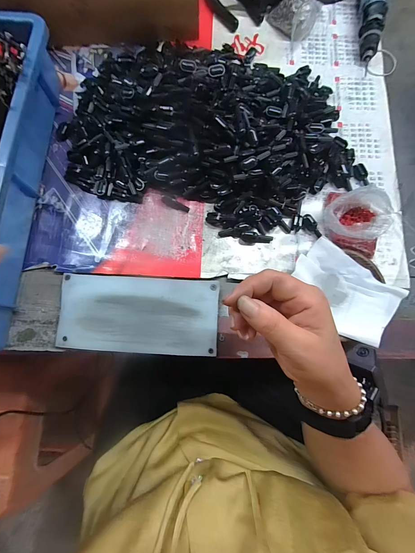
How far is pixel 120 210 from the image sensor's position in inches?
13.79

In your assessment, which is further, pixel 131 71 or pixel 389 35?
pixel 389 35

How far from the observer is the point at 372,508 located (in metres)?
0.251

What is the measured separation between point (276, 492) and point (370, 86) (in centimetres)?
56.4

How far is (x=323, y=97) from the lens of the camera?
39.1 centimetres

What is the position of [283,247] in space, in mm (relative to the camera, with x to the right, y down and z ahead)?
(103, -40, 344)

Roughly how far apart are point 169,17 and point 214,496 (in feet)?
2.040

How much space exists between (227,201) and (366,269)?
7.75 inches

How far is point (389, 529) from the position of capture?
0.748 feet

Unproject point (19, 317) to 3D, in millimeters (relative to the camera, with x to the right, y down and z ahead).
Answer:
(-241, 52, 319)

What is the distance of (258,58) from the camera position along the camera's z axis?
0.400m

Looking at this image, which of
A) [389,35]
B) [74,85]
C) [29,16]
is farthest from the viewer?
[389,35]

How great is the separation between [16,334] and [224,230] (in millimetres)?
297

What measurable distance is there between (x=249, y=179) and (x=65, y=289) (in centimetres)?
27.6

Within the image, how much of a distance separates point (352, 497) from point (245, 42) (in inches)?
25.28

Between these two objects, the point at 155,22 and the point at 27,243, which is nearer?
the point at 27,243

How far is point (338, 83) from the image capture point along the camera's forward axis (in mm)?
401

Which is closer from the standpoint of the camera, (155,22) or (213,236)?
(213,236)

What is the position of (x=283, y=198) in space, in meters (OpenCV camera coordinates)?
(0.103, -0.106, 0.343)

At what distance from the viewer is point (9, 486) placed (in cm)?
45.2

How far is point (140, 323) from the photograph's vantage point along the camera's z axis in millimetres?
312

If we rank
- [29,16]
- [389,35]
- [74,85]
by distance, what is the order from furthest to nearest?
[389,35] > [74,85] > [29,16]

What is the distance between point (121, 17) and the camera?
1.236 ft
